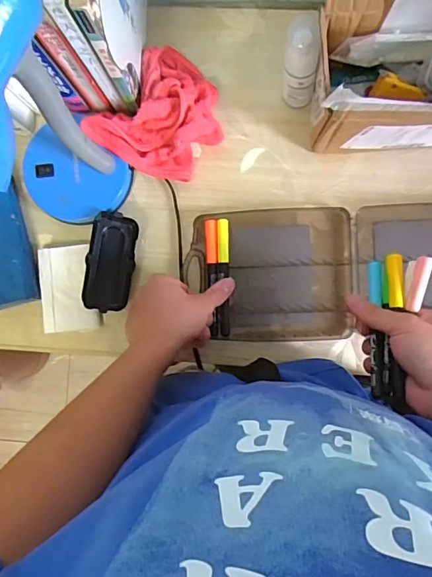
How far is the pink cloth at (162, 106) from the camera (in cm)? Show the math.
Edges: (196, 66), (120, 158)
Actual size parallel to the image plane ≈ 13.5 cm
Size in pixels = √((196 − 120)² + (158 − 66)²) = 119 px
Focal length ≈ 450 px
Depth = focal length × actual size ÷ size in pixels = 450 × 13.5 ÷ 119 = 51.1 cm
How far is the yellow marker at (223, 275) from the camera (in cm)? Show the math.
Edges: (223, 218), (224, 338)
Actual size parallel to the image plane ≈ 13.7 cm
Size in pixels = √((224 − 223)² + (338 − 218)²) = 120 px
Depth = focal length × actual size ÷ size in pixels = 450 × 13.7 ÷ 120 = 51.4 cm
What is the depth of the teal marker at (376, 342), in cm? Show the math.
Edges: (374, 260), (375, 400)
Actual size parallel to the image plane ≈ 12.9 cm
Size in pixels = √((375 − 374)² + (400 − 260)²) = 140 px
Depth = focal length × actual size ÷ size in pixels = 450 × 12.9 ÷ 140 = 41.5 cm
